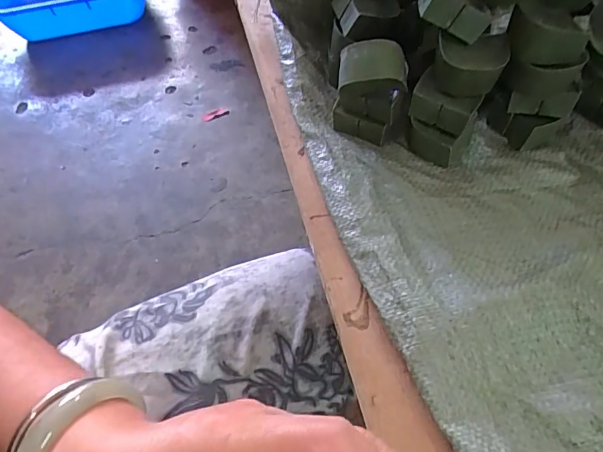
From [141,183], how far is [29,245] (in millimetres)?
325

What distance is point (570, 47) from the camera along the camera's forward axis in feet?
0.978

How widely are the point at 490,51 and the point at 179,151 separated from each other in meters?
1.132

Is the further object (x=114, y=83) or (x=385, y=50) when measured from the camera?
(x=114, y=83)

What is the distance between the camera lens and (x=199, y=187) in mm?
1262

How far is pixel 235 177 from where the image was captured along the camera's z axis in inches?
49.80

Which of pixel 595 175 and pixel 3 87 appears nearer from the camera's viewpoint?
pixel 595 175

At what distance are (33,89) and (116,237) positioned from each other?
759mm

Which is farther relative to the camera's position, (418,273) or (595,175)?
(595,175)

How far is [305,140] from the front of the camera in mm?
368

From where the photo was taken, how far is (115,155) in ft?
4.436

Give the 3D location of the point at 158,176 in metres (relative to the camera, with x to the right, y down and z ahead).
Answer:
(-0.404, -0.140, 1.284)

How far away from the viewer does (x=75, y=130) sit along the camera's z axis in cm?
141.5

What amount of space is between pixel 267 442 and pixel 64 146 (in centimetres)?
143.7

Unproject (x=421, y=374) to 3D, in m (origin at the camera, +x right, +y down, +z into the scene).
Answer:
(0.067, 0.082, 0.252)

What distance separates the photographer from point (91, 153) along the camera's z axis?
4.452 ft

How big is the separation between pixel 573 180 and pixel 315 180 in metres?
0.190

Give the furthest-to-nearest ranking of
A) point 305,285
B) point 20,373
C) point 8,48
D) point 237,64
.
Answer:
point 8,48 → point 237,64 → point 305,285 → point 20,373

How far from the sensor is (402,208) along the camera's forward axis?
1.061ft

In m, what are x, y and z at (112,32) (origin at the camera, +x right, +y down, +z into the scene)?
(-0.731, -0.746, 1.752)

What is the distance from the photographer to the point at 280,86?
0.417 m

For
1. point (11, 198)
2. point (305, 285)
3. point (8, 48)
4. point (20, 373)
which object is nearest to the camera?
point (20, 373)

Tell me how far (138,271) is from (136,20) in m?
1.124
